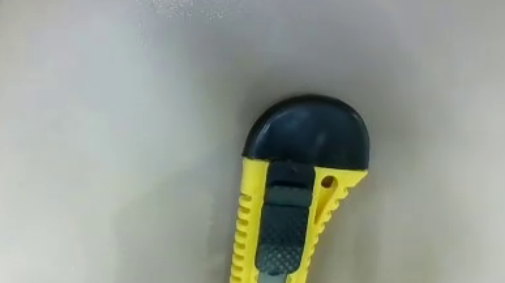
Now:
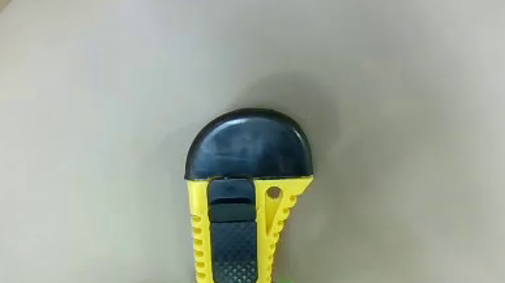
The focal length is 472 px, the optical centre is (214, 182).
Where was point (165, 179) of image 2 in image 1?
[157, 201]
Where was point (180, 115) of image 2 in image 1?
[174, 133]
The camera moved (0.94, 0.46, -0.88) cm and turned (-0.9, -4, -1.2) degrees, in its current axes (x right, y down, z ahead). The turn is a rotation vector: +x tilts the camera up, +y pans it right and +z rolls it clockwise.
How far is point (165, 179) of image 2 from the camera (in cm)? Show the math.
Same point in image 1: (157, 201)
Lens distortion: small
Without the rotation = (157, 201) rotated by (0.9, 4, 1.2) degrees = (190, 193)
Parallax in x = 190 - 165 = 25 px
Pixels from centre = 190 - 214 = -24 px
Depth = (focal length * move right - pixels from centre * move ahead) / parallax = (472 * 0.94 - (-24) * (-0.88)) / 25 = (443.68 - 21.12) / 25 = 422.56 / 25 = 16.9 cm
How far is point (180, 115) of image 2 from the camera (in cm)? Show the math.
Same point in image 1: (174, 133)
Lens distortion: small
Without the rotation = (174, 133) rotated by (0.9, 4, 1.2) degrees = (208, 125)
Parallax in x = 208 - 180 = 28 px
Pixels from centre = 208 - 214 = -6 px
Depth = (focal length * move right - pixels from centre * move ahead) / parallax = (472 * 0.94 - (-6) * (-0.88)) / 28 = (443.68 - 5.28) / 28 = 438.4 / 28 = 15.7 cm
